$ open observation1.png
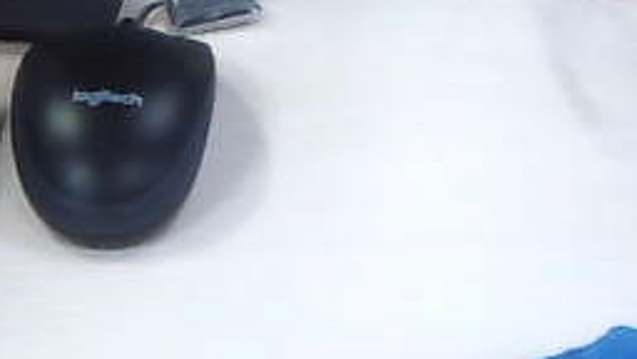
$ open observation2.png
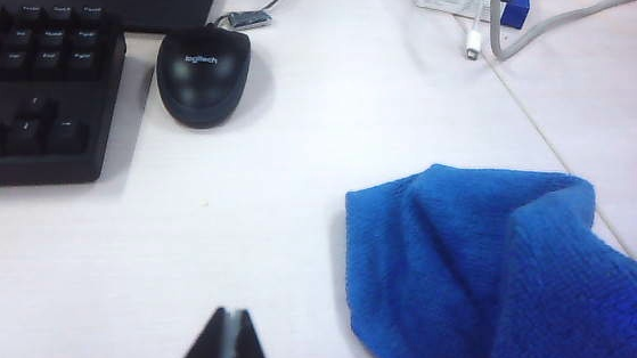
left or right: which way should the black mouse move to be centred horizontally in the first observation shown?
right
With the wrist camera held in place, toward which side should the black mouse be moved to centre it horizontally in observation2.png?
right
